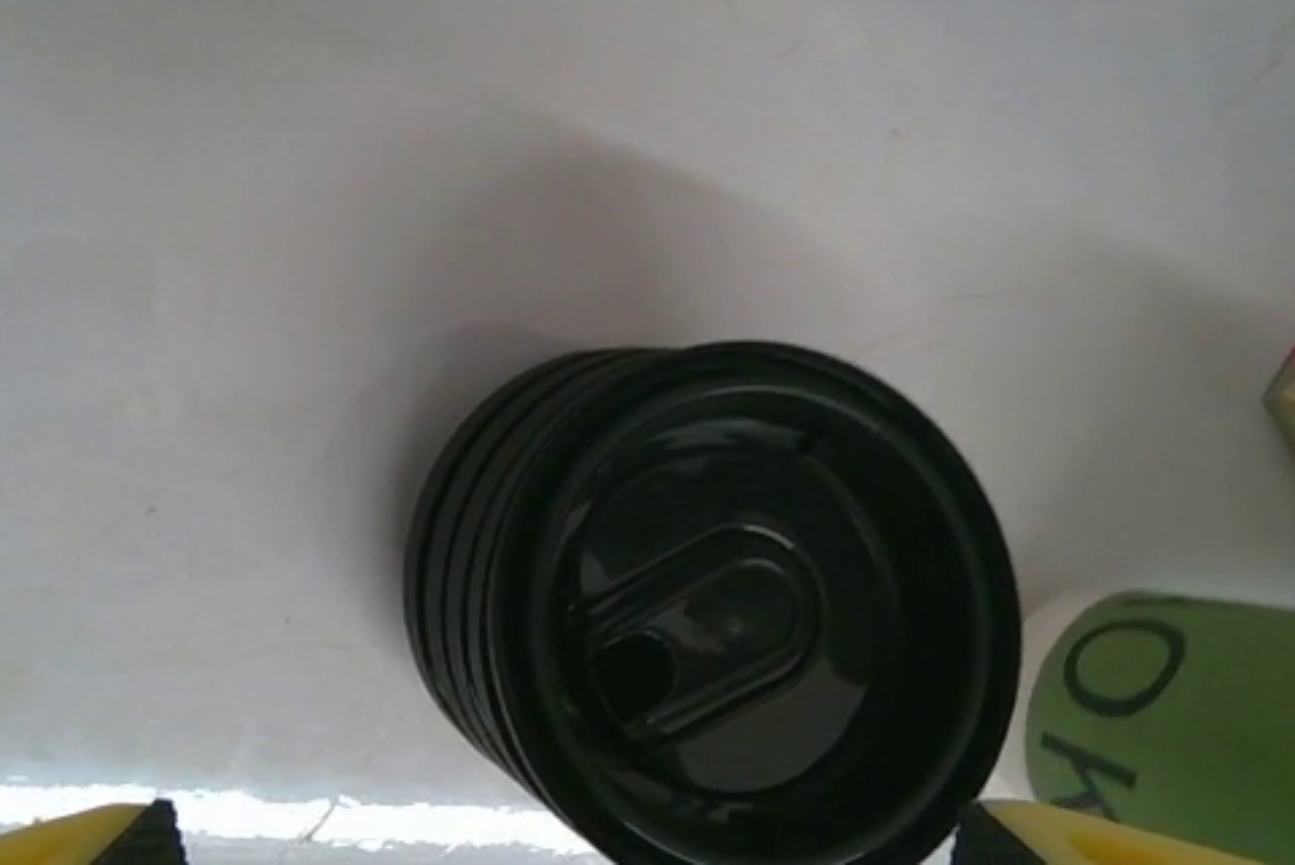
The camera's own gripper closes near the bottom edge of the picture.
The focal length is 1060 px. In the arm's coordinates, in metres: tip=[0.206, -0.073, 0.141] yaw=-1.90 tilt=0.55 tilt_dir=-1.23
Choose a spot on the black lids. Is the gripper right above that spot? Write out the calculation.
Black lids: pixel (720, 623)
Going straight down, the gripper lands at: (281, 573)
Error right in the picture ≈ 0.072 m
Error up in the picture ≈ -0.009 m
Picture right, in the arm's axes = (cos(yaw), sin(yaw)) = (cos(-1.90), sin(-1.90)) = (-0.323, -0.946)
Picture up, in the arm's axes = (-sin(yaw), cos(yaw)) = (0.946, -0.323)
Move = error right · picture right + error up · picture up = 0.072 · (-0.323, -0.946) + (-0.009) · (0.946, -0.323) = (-0.032, -0.065) m
Target = tip + move = (0.206, -0.073) + (-0.032, -0.065) = (0.174, -0.138) m
Distance to move = √((-0.032)² + (-0.065)²) = 0.072 m
Lined up (within 0.02 m)? 0.072 ≥ 0.02, so no
